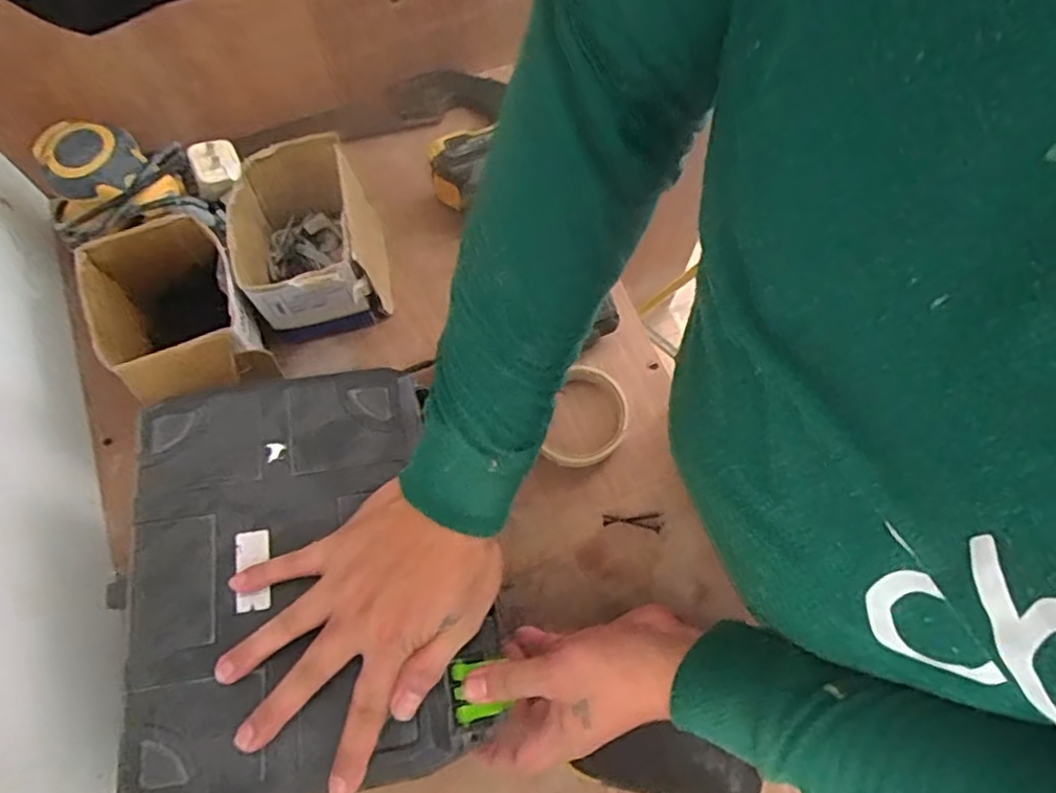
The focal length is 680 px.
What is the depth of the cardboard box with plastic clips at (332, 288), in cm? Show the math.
Opposite edges: (290, 140), (324, 327)
True size ≈ 17.1 cm
Size in pixels = √((324 − 290)² + (327 − 140)²) = 190 px
Depth = focal length × true size / size in pixels = 680 × 17.1 / 190 = 61.2 cm
